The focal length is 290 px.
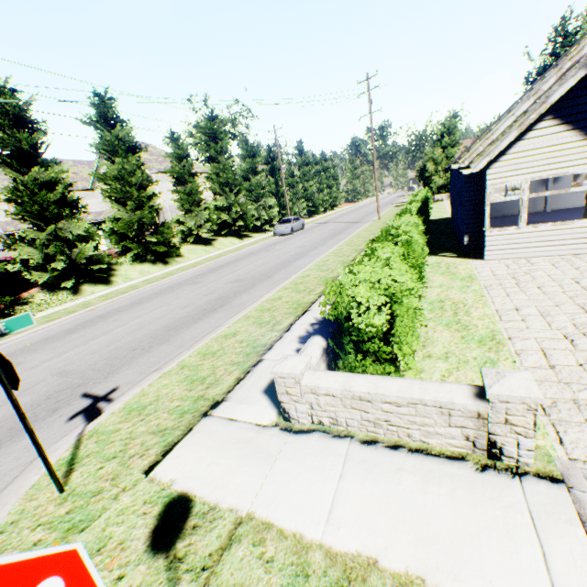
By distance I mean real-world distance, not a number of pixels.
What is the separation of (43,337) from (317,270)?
1068cm

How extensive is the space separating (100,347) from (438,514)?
928cm

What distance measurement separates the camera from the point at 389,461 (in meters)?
3.36

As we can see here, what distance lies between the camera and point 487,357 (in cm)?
507

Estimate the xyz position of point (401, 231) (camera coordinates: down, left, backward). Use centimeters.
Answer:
(-198, -345, -938)

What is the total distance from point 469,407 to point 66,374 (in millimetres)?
8627

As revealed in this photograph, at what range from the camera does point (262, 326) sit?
25.6 ft

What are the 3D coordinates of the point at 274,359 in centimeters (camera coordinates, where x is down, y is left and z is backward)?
(136, 39, -607)

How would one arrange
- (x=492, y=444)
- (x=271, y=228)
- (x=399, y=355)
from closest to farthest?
(x=492, y=444)
(x=399, y=355)
(x=271, y=228)

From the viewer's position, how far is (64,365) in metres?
7.86

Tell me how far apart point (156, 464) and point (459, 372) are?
473 cm

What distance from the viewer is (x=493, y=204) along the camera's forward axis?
61.7ft

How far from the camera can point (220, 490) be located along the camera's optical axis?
338 cm

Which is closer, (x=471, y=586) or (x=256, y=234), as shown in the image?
(x=471, y=586)

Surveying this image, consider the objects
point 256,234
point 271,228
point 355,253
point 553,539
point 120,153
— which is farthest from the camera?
point 271,228

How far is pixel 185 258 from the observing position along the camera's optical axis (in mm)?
23812

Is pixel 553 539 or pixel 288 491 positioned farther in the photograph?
pixel 288 491

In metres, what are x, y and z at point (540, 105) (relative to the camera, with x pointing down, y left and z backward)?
(-5.19, -6.84, -8.12)

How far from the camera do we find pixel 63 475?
400cm

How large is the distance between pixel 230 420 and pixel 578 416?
4.58 m

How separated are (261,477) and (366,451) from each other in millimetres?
1281

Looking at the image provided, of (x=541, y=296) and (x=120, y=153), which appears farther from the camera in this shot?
(x=120, y=153)

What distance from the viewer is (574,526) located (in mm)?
2480
